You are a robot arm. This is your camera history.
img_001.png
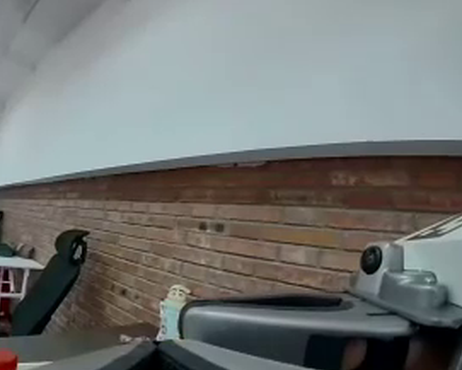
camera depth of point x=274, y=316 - 108 mm
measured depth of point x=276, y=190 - 873 mm
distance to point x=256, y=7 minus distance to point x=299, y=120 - 196 mm
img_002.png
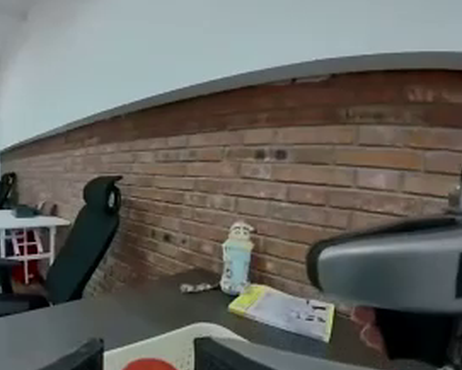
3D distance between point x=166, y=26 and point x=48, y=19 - 1817 mm
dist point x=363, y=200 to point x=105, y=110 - 1151 mm
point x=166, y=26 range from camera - 964 mm
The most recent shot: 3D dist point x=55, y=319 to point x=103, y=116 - 1110 mm
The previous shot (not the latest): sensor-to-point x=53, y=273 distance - 1007 mm
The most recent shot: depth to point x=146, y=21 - 1036 mm
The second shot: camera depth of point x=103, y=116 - 1255 mm
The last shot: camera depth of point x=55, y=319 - 435 mm
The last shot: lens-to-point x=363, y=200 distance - 725 mm
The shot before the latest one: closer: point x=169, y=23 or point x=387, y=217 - Point x=387, y=217
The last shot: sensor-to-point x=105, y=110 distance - 1163 mm
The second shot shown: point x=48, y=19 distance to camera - 1789 mm
